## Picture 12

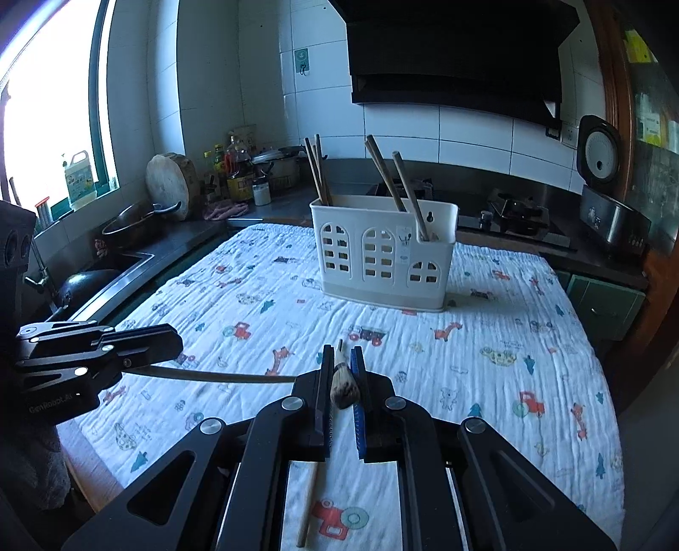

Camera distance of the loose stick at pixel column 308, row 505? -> 159 mm
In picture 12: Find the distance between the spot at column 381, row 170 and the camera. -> 268 mm
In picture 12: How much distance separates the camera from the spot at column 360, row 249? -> 342 mm
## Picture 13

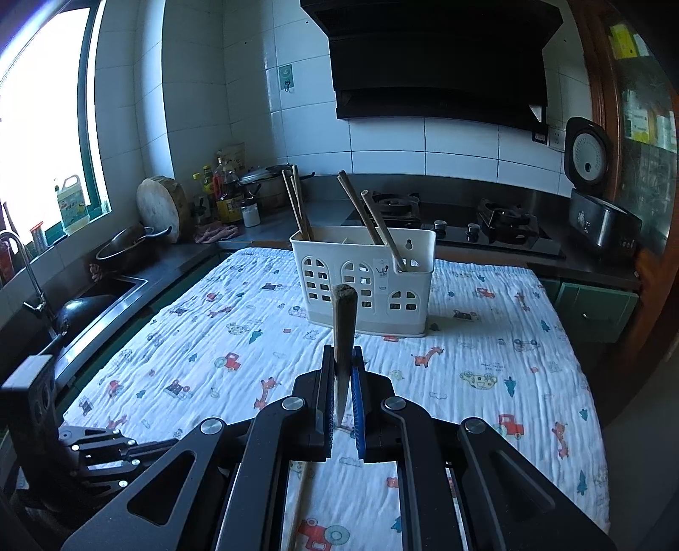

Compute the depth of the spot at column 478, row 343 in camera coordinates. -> 341 mm
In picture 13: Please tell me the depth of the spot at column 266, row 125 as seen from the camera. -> 1088 mm
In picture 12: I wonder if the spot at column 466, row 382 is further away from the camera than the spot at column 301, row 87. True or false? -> false
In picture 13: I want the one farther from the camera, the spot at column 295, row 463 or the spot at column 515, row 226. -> the spot at column 515, row 226
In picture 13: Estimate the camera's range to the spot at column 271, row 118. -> 1060 mm
